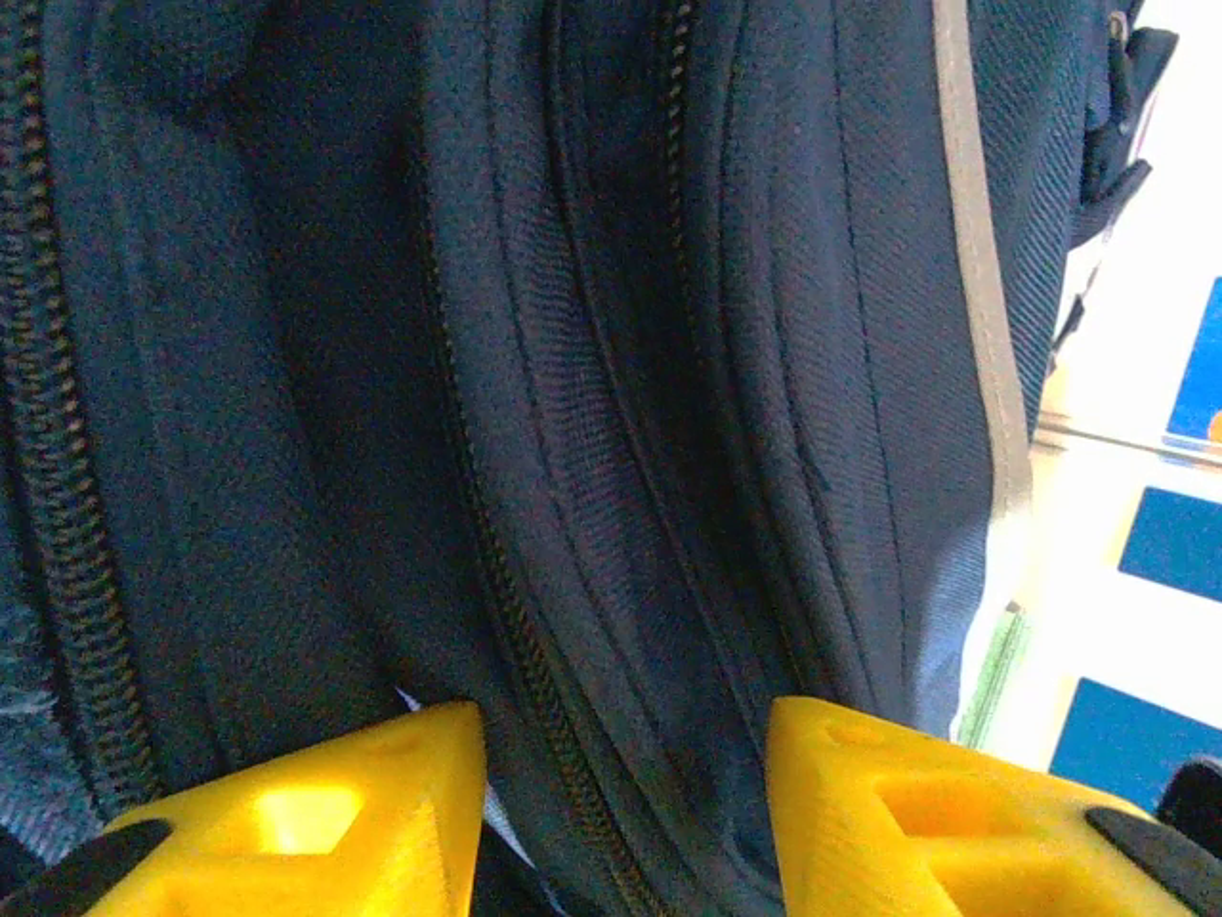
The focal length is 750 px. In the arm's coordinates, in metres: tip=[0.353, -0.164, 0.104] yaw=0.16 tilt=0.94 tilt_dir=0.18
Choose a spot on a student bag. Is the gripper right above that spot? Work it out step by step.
Student bag: at (631, 421)
Where the gripper would land: (624, 737)
Gap right in the image ≈ 0.010 m
Gap up in the image ≈ 0.038 m
Image right, in the arm's axes = (cos(yaw), sin(yaw)) = (cos(0.16), sin(0.16)) = (0.987, 0.159)
Image up, in the arm's axes = (-sin(yaw), cos(yaw)) = (-0.159, 0.987)
Move = gap right × image right + gap up × image up = 0.010 × (0.987, 0.159) + 0.038 × (-0.159, 0.987) = (0.004, 0.039) m
New position = tip + move = (0.353, -0.164) + (0.004, 0.039) = (0.357, -0.125) m
Length of the move = √(0.004² + 0.039²) = 0.039 m
Lined up (within 0.02 m)? 0.039 ≥ 0.02, so no
